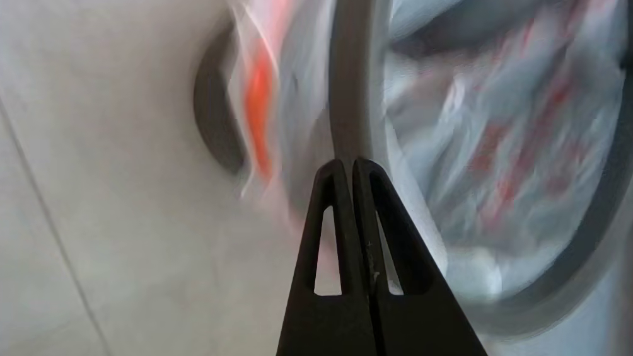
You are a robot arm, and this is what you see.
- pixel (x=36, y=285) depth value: 332 millimetres
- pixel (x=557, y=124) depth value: 287 millimetres
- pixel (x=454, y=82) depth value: 298 millimetres
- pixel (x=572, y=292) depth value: 244 millimetres
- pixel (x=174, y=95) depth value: 374 millimetres
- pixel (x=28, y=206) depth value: 323 millimetres
